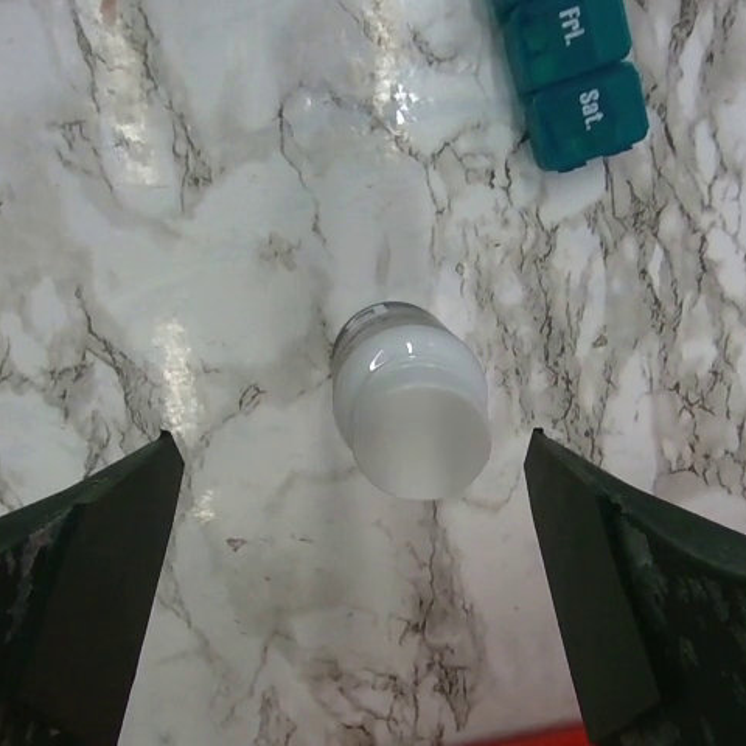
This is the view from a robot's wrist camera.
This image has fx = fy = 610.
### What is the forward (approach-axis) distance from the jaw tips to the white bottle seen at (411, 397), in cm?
I'd say 1.9 cm.

